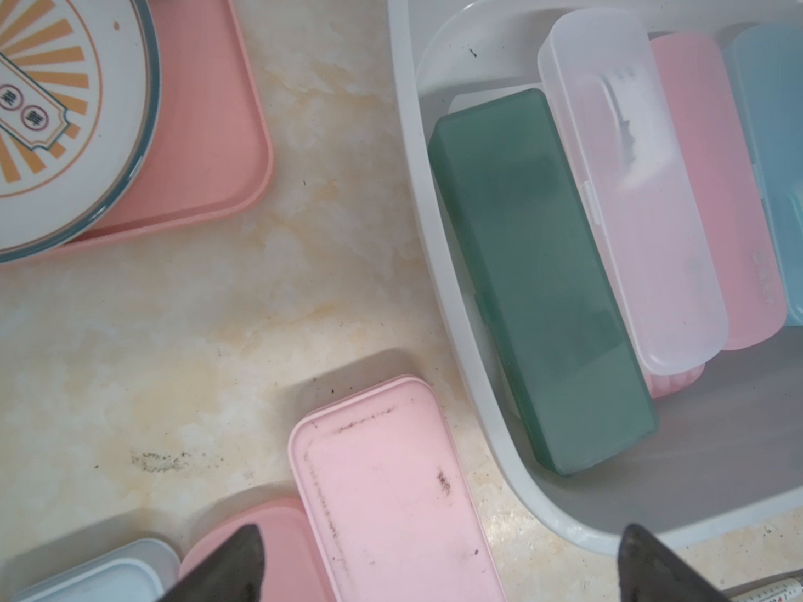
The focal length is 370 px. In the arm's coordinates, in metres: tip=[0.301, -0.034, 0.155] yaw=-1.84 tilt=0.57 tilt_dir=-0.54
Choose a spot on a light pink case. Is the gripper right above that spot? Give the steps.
Light pink case: at (689, 59)
Going straight down, the gripper lands at: (393, 436)
Gap right in the image ~ 0.199 m
Gap up in the image ~ 0.230 m
Image right, in the arm's axes = (cos(yaw), sin(yaw)) = (cos(-1.84), sin(-1.84)) = (-0.266, -0.964)
Image up, in the arm's axes = (-sin(yaw), cos(yaw)) = (0.964, -0.266)
Move = gap right * image right + gap up * image up = 0.199 * (-0.266, -0.964) + 0.230 * (0.964, -0.266) = (0.169, -0.253) m
Target = tip + move = (0.301, -0.034) + (0.169, -0.253) = (0.470, -0.287) m
Length of the move = sqrt(0.169**2 + (-0.253)**2) = 0.304 m
Lined up (within 0.02 m)? 0.304 >= 0.02, so no
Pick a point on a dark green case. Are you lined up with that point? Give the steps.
Dark green case: at (496, 151)
Going straight down, the gripper lands at: (393, 436)
Gap right in the image ~ 0.053 m
Gap up in the image ~ 0.147 m
Image right, in the arm's axes = (cos(yaw), sin(yaw)) = (cos(-1.84), sin(-1.84)) = (-0.266, -0.964)
Image up, in the arm's axes = (-sin(yaw), cos(yaw)) = (0.964, -0.266)
Move = gap right * image right + gap up * image up = 0.053 * (-0.266, -0.964) + 0.147 * (0.964, -0.266) = (0.128, -0.090) m
Target = tip + move = (0.301, -0.034) + (0.128, -0.090) = (0.429, -0.124) m
Length of the move = sqrt(0.128**2 + (-0.090)**2) = 0.156 m
Lined up (within 0.02 m)? 0.156 >= 0.02, so no
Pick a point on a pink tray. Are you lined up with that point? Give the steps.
Pink tray: at (203, 176)
Going straight down, the gripper lands at: (393, 436)
Gap right in the image ~ -0.115 m
Gap up in the image ~ 0.147 m
Image right, in the arm's axes = (cos(yaw), sin(yaw)) = (cos(-1.84), sin(-1.84)) = (-0.266, -0.964)
Image up, in the arm's axes = (-sin(yaw), cos(yaw)) = (0.964, -0.266)
Move = gap right * image right + gap up * image up = -0.115 * (-0.266, -0.964) + 0.147 * (0.964, -0.266) = (0.172, 0.072) m
Target = tip + move = (0.301, -0.034) + (0.172, 0.072) = (0.473, 0.038) m
Length of the move = sqrt(0.172**2 + 0.072**2) = 0.186 m
Lined up (within 0.02 m)? 0.186 >= 0.02, so no
